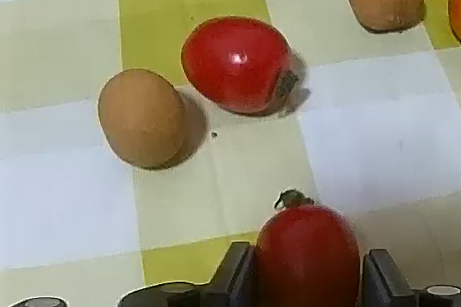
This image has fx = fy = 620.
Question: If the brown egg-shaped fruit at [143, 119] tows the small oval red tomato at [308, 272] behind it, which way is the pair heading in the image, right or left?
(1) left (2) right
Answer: (1) left

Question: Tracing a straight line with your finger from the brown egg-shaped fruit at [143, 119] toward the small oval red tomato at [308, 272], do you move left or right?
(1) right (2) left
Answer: (1) right

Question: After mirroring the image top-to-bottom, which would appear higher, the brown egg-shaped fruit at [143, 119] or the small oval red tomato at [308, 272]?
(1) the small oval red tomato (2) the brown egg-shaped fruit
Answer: (1) the small oval red tomato

